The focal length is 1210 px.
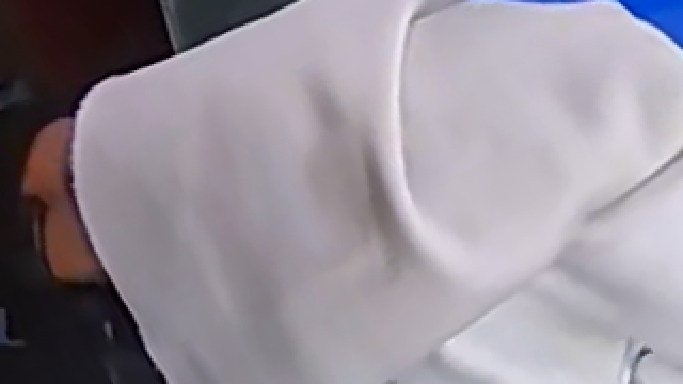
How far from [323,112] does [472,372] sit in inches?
4.03

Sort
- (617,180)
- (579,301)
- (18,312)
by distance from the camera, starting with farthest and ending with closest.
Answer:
(18,312), (579,301), (617,180)

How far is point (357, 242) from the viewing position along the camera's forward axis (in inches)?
11.88

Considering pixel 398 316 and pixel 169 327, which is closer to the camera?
pixel 398 316

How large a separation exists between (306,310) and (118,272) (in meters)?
0.061

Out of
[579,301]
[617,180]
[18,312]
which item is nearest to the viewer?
[617,180]

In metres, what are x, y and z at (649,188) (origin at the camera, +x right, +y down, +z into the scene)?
(0.079, -0.001, 0.307)

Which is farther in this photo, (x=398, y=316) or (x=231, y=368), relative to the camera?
(x=231, y=368)

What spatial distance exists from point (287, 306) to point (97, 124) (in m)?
0.078

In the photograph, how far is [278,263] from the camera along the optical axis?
31.9cm

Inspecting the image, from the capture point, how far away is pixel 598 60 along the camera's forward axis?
297 millimetres

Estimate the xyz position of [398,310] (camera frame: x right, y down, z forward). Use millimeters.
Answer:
(15, 30, 310)

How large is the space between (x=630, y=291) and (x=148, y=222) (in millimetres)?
136

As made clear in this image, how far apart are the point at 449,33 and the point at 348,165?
0.045 m

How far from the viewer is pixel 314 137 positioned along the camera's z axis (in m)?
0.309

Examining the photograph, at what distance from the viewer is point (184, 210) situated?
33.3 centimetres

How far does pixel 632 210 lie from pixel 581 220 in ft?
0.047

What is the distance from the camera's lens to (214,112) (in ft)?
1.092

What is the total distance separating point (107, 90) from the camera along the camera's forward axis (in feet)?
1.166

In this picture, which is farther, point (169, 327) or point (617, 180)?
point (169, 327)

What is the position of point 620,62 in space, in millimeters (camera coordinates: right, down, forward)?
(69, -32, 296)

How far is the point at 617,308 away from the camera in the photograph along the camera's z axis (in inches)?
13.62

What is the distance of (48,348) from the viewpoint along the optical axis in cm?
52.1
